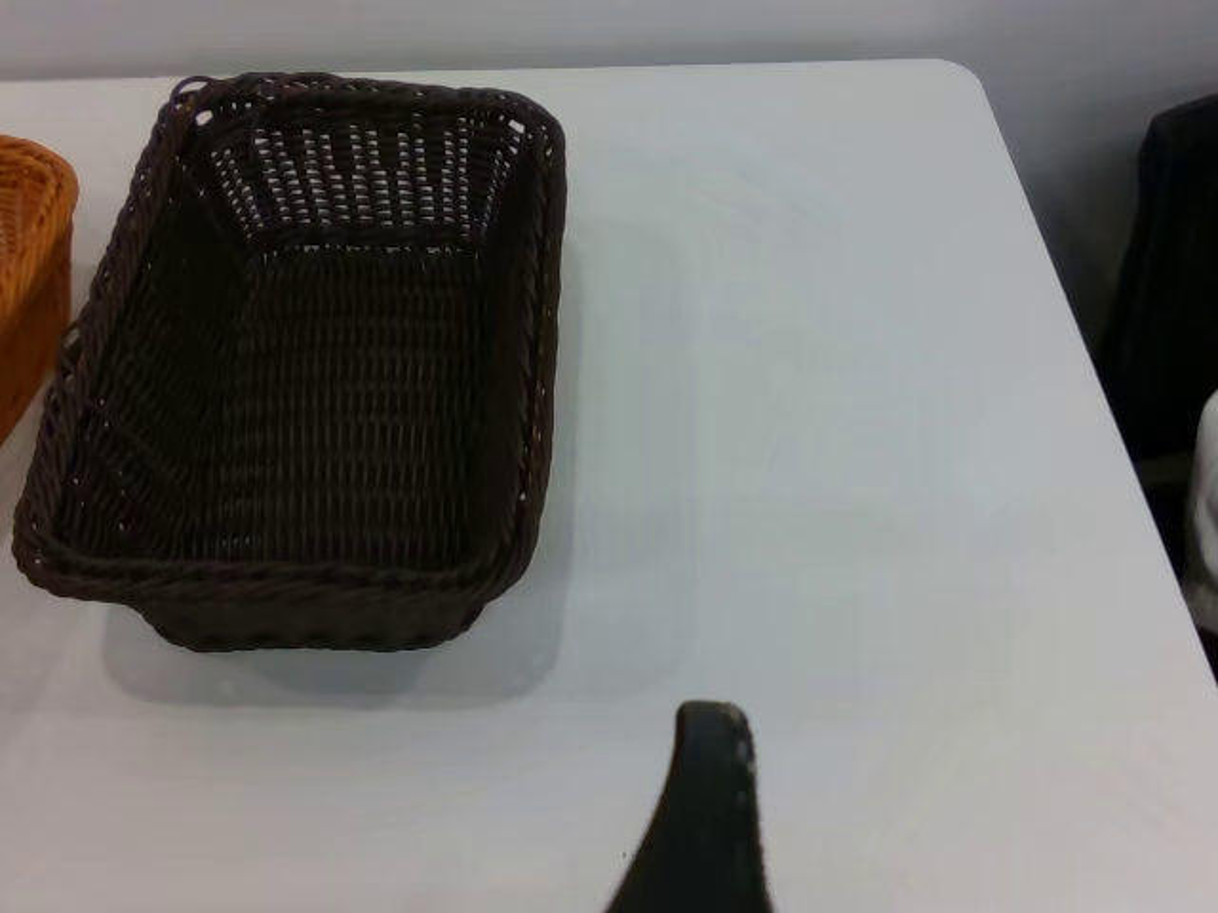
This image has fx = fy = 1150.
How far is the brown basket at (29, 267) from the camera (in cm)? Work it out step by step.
Actual span ≈ 13.0 cm
Opposite edges: (39, 145), (39, 390)
Span in the image = 390 - 145 = 245 px
Depth = focal length × actual span / span in the image = 1150 × 13.0 / 245 = 61.0 cm
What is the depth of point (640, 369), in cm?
61.2
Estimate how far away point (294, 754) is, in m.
0.490
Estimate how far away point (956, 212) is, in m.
0.684
